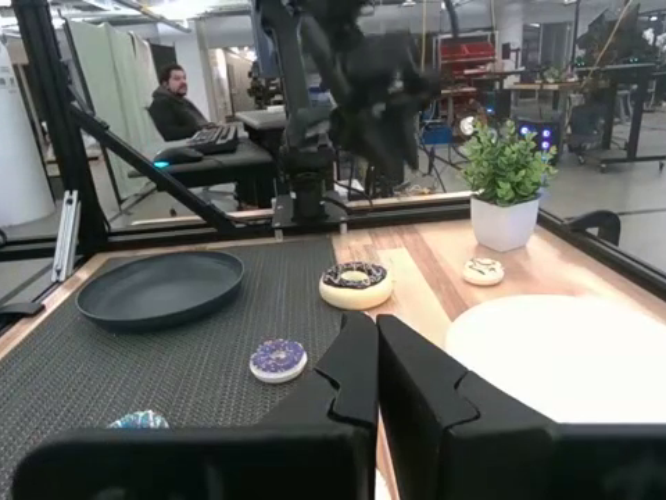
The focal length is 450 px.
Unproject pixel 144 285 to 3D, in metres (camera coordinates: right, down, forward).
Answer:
(-0.243, 0.046, 0.584)

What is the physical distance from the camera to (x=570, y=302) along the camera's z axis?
0.456 metres

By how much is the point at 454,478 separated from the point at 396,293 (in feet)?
1.554

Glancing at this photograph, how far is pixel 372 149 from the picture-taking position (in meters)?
0.481

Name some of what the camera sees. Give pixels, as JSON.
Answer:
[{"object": "person", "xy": [175, 102]}]

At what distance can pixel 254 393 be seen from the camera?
1.227 feet

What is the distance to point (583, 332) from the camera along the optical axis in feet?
1.342

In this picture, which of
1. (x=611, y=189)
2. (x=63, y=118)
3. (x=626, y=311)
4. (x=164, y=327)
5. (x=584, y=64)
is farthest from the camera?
(x=584, y=64)

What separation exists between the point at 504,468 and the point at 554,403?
1.088 ft

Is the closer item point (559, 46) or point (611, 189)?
point (611, 189)

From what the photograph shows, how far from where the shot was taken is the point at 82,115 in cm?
66.1

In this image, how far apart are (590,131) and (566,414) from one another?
3690 millimetres

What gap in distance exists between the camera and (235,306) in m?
0.523

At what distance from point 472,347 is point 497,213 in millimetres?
251

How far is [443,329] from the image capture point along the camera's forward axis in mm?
444

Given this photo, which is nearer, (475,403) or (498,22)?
(475,403)

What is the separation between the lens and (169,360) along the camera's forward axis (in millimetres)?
427

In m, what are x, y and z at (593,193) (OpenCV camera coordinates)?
(1.707, -0.369, 2.977)
